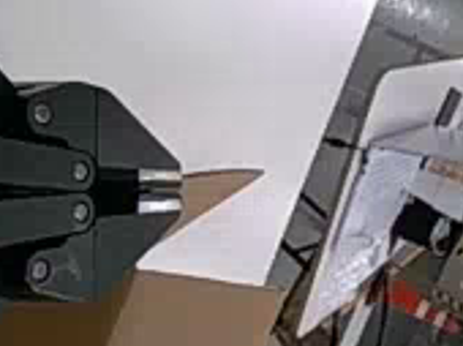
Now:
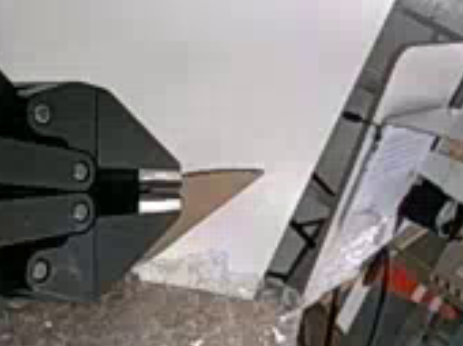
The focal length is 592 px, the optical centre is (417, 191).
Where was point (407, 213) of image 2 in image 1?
[400, 233]
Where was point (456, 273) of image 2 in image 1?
[459, 287]
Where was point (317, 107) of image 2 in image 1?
[295, 140]
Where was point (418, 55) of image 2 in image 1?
[399, 78]
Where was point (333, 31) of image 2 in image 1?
[305, 65]
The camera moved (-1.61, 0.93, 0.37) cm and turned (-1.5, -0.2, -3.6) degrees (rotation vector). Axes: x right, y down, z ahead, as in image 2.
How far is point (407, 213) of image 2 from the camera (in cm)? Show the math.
Match in image 1: (400, 233)
Lens distortion: small
Corrected for the turn = (400, 233) rotated by (1.5, 0.2, 3.6) degrees = (400, 216)
Parallax in x = 400 − 407 = -7 px, too small to triangulate
Depth ≈ 162.2 cm
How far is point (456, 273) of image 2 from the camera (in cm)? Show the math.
Match in image 1: (459, 287)
Lens distortion: small
Corrected for the turn = (459, 287) rotated by (1.5, 0.2, 3.6) degrees = (455, 274)
Parallax in x = 455 − 456 = -1 px, too small to triangulate
Depth ≈ 850.1 cm
